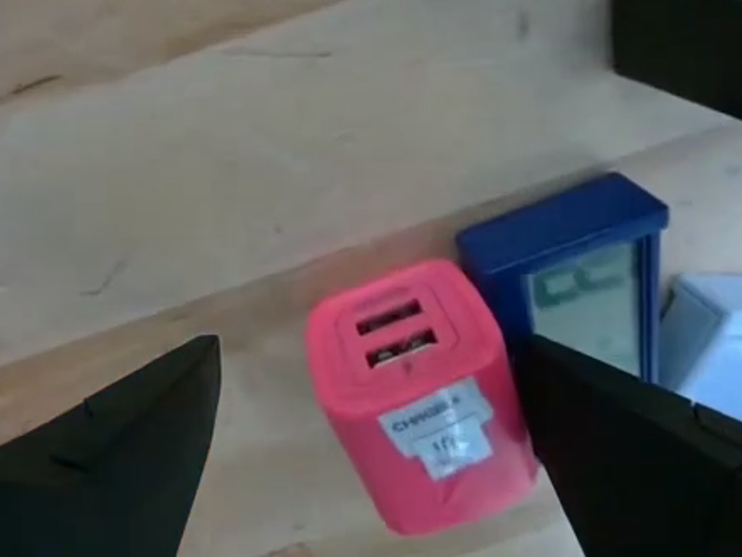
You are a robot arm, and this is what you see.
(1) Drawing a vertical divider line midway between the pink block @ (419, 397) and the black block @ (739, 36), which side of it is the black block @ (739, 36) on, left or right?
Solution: Right.
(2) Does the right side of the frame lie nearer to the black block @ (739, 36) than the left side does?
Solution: Yes.
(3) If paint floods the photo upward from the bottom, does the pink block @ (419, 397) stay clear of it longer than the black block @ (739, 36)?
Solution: No.
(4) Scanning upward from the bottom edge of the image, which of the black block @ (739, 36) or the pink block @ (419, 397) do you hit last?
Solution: The black block.
